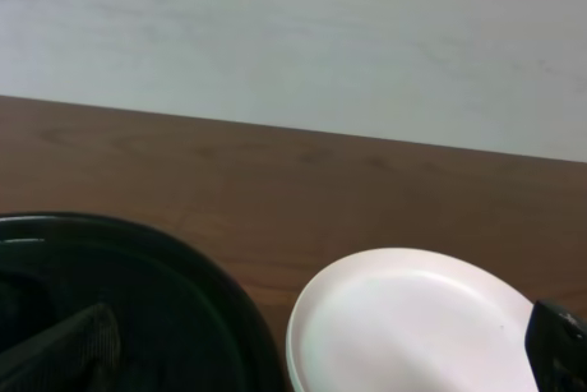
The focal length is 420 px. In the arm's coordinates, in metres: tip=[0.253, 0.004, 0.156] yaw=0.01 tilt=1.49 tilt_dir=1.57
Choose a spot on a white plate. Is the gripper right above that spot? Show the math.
White plate: at (420, 328)
Where the gripper would land: below the image
Offset right in the image ≈ 0.094 m
Offset up in the image ≈ 0.153 m
Image right, in the arm's axes = (cos(yaw), sin(yaw)) = (cos(0.01), sin(0.01)) = (1.000, 0.010)
Image up, in the arm's axes = (-sin(yaw), cos(yaw)) = (-0.010, 1.000)
Move = offset right × image right + offset up × image up = 0.094 × (1.000, 0.010) + 0.153 × (-0.010, 1.000) = (0.092, 0.154) m
New position = tip + move = (0.253, 0.004) + (0.092, 0.154) = (0.345, 0.158) m
Length of the move = √(0.092² + 0.154²) = 0.179 m
Lined up (within 0.02 m)? 0.179 ≥ 0.02, so no
